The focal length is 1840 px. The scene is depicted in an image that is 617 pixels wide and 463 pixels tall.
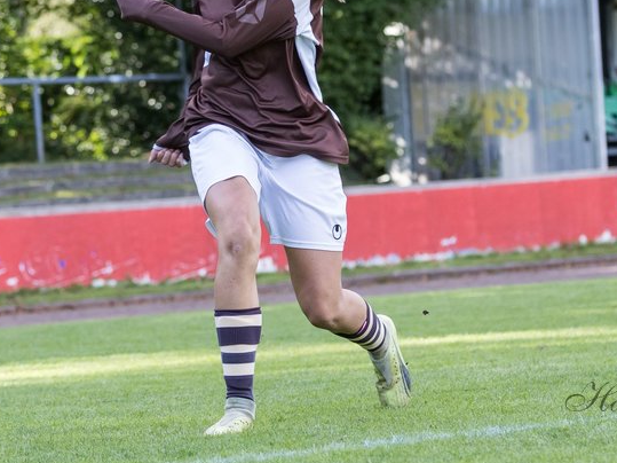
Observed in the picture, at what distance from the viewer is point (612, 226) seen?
71.4ft

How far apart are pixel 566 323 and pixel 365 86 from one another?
2066 centimetres

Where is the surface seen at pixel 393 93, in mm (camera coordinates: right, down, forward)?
(1583, -2578, 34373)

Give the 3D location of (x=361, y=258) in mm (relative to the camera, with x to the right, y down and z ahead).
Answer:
(581, 296, 20380)

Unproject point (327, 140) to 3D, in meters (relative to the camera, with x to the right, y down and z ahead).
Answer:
(0.07, -0.33, 6.66)

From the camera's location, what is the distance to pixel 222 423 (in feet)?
21.2

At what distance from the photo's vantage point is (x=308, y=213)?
6.62m

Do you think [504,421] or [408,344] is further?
[408,344]

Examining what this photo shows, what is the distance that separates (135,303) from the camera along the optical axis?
59.5 ft

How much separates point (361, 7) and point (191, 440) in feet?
81.3

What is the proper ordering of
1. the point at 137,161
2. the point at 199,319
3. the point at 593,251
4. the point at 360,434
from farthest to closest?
the point at 137,161, the point at 593,251, the point at 199,319, the point at 360,434

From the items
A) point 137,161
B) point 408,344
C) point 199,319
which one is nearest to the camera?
point 408,344

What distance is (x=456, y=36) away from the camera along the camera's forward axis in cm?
3259

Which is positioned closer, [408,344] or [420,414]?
[420,414]

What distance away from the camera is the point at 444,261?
20.7 meters

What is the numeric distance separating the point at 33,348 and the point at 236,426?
6165mm

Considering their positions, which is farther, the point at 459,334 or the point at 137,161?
the point at 137,161

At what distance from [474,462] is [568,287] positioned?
1040cm

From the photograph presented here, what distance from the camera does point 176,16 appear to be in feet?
20.7

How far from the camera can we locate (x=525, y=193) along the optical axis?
21.4 meters

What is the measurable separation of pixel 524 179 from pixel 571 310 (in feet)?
29.7

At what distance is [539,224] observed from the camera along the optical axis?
21443mm

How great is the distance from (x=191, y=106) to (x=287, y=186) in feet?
1.51
